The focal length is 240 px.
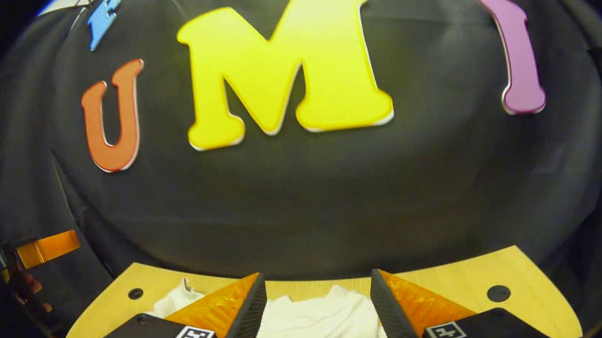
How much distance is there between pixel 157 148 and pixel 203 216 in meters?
0.201

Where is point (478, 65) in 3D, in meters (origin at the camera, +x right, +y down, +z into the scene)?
(0.299, -0.210, 0.274)

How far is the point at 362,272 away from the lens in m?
0.436

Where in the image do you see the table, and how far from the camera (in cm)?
[475, 274], 33.3 cm

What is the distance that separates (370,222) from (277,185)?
18.3 cm

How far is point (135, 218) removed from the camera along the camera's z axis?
494mm

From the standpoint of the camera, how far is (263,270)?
47.9 centimetres

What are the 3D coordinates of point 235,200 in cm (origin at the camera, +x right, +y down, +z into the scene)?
(-12.8, 6.8, 43.5)

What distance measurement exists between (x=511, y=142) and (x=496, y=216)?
0.177 metres

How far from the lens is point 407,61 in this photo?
304 mm

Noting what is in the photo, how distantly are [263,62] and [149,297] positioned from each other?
67.1 cm

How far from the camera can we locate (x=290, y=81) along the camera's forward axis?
0.350 metres

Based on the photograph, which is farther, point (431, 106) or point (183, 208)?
point (183, 208)

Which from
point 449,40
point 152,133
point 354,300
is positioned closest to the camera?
point 449,40

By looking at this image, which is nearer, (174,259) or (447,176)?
(447,176)

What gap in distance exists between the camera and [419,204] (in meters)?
0.368

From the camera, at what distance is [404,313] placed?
0.253ft

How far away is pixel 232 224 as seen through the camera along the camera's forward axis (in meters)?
0.454
